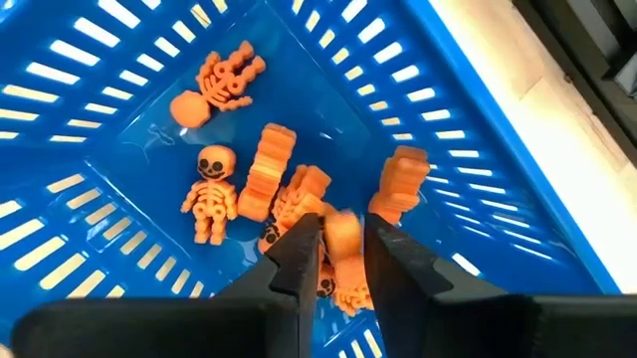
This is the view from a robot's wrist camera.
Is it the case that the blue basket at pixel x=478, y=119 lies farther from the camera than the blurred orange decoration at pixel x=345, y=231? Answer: no
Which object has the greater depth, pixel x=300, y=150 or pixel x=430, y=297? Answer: pixel x=300, y=150
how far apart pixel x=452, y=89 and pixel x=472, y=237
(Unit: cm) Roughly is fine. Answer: 8 centimeters
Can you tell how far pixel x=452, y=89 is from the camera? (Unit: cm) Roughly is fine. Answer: 8 centimeters
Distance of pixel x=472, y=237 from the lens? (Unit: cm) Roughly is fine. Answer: 13 centimeters
